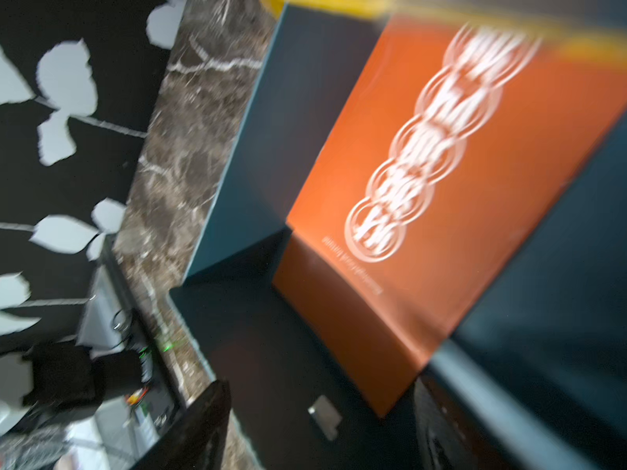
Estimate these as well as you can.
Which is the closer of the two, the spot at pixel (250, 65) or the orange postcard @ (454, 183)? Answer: Of the orange postcard @ (454, 183) and the spot at pixel (250, 65), the one nearer the lens is the orange postcard @ (454, 183).
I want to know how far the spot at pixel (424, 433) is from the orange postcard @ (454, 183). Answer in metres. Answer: The vector from the spot at pixel (424, 433) to the orange postcard @ (454, 183) has a length of 0.121 metres.
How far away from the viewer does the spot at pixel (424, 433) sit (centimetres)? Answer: The z-distance from the camera to the spot at pixel (424, 433) is 8.2 centimetres.
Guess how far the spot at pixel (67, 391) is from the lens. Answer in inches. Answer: The estimated depth of the spot at pixel (67, 391) from the camera is 12.6 inches.
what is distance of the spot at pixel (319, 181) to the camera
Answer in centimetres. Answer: The estimated depth of the spot at pixel (319, 181) from the camera is 20.9 centimetres.
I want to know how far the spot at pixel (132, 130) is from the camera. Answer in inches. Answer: The spot at pixel (132, 130) appears at a camera distance of 20.5 inches.
